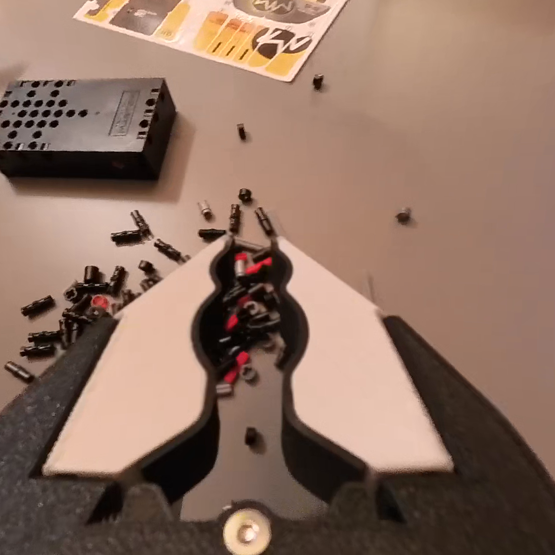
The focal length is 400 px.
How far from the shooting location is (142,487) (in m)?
0.060

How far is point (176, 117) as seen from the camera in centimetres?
25.6

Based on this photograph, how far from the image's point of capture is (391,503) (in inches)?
2.44

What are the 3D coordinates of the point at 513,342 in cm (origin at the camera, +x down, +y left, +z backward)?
(2.9, -10.5, -18.5)

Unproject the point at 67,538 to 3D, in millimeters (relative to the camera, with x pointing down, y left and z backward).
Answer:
(34, 28, -51)

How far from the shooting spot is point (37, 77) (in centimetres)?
28.3

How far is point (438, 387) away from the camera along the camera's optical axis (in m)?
0.080

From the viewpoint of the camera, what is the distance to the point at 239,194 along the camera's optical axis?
221mm

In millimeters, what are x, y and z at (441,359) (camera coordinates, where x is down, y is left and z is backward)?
(17, -34, -86)

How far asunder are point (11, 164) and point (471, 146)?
0.268 m

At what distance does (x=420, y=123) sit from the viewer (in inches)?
9.39

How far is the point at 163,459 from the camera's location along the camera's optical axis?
0.064 metres

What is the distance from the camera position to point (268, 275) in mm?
204
